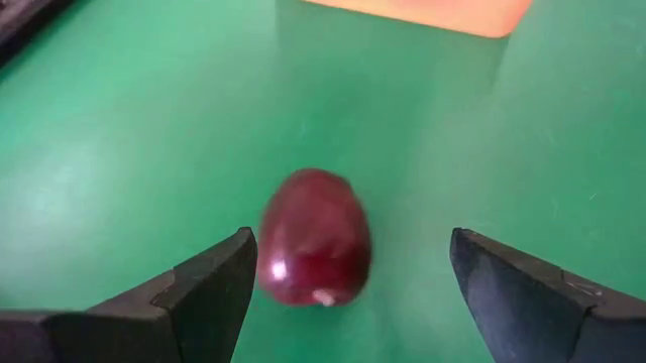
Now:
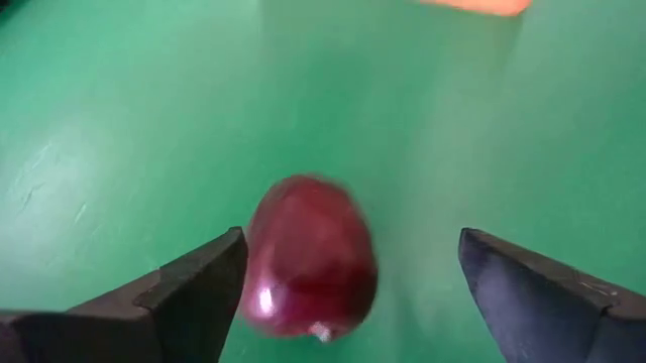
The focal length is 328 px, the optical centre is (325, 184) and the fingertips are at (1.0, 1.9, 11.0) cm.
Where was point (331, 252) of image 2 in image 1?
[334, 231]
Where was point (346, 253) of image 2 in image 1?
[347, 232]
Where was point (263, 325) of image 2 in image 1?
[275, 287]
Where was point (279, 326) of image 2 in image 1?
[288, 289]
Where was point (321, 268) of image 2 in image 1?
[325, 244]
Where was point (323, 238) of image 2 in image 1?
[327, 220]
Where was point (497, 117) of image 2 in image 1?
[486, 125]
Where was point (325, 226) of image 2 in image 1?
[329, 210]
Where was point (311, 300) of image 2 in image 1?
[316, 270]
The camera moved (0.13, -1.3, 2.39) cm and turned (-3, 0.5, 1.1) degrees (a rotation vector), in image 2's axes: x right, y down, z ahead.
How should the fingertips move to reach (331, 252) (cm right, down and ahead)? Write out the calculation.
Match in image 1: (334, 231)
Lens distortion: small
Without the rotation = (334, 231) rotated by (3, -0.5, -1.1) degrees = (332, 213)
Shift in y = 213 − 252 = -39 px
Pixels from centre = 213 − 184 = 29 px
Depth = (focal length × move down − pixels from centre × move ahead) / shift = (328 × (-1.3) − 29 × 2.39) / (-39) = (-426.4 − 69.31) / (-39) = -495.71 / (-39) = 12.7 cm
Right of the camera = (x − centre x) × depth / focal length = (331 − 325) × 12.7 / 328 = 0.2 cm
Down from the camera = (y − centre y) × depth / focal length = (252 − 184) × 12.7 / 328 = 2.6 cm
Offset = (right, down, depth) − fingertips = (0.2, 2.6, 12.7) − (1.0, 1.9, 11.0) = (-0.8, 0.7, 1.7) cm
Between the fingers? maybe
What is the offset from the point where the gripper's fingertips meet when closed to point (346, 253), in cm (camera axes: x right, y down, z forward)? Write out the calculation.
Match in image 1: (347, 232)
Lens distortion: small
Without the rotation = (347, 232) rotated by (3, -0.5, -1.1) degrees = (345, 214)
Shift in y = 214 − 253 = -39 px
Pixels from centre = 214 − 184 = 30 px
Depth = (focal length × move down − pixels from centre × move ahead) / shift = (328 × (-1.3) − 30 × 2.39) / (-39) = (-426.4 − 71.7) / (-39) = -498.1 / (-39) = 12.8 cm
Right of the camera = (x − centre x) × depth / focal length = (346 − 325) × 12.8 / 328 = 0.8 cm
Down from the camera = (y − centre y) × depth / focal length = (253 − 184) × 12.8 / 328 = 2.7 cm
Offset = (right, down, depth) − fingertips = (0.8, 2.7, 12.8) − (1.0, 1.9, 11.0) = (-0.2, 0.8, 1.8) cm
Between the fingers? maybe
